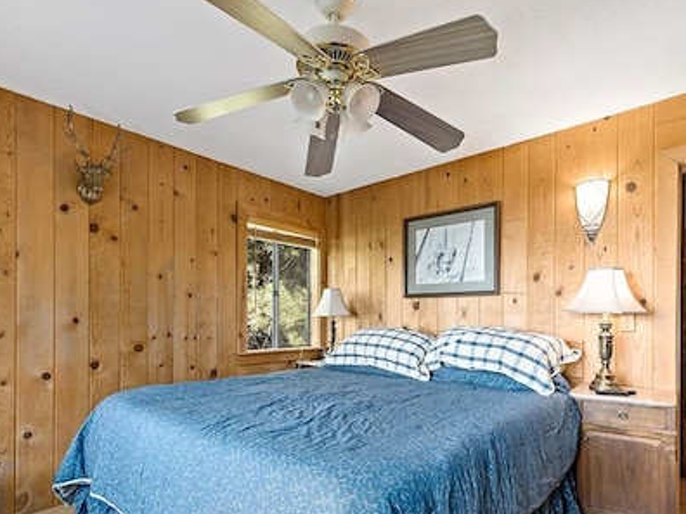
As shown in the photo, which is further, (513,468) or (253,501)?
(513,468)

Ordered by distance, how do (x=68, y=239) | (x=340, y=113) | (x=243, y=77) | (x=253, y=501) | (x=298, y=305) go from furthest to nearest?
(x=298, y=305)
(x=68, y=239)
(x=243, y=77)
(x=340, y=113)
(x=253, y=501)

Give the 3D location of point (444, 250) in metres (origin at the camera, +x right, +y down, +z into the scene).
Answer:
(0.79, -0.04, 3.38)

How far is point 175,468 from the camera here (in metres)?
1.47

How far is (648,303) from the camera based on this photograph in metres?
2.36

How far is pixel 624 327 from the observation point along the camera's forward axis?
2.43 meters

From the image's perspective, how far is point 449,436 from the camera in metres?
1.43

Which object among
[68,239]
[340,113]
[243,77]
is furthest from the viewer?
[68,239]

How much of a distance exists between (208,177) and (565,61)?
2461mm

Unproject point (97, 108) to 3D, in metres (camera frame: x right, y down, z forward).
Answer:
(-1.40, -0.84, 2.73)

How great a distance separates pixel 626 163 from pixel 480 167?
0.96 m

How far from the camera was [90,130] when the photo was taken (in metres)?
2.86

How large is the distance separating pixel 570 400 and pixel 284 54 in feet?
7.10

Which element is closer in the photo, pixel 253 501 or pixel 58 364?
pixel 253 501

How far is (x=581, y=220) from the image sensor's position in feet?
8.66

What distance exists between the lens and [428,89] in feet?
7.73

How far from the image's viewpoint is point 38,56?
2.20 metres

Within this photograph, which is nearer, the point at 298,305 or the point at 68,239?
the point at 68,239

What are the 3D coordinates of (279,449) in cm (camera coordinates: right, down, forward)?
(-18, 58, 129)

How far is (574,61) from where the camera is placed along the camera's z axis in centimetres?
207

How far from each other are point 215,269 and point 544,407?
2450 mm

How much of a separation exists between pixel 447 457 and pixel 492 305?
1.97 metres

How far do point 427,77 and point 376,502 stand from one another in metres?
1.94
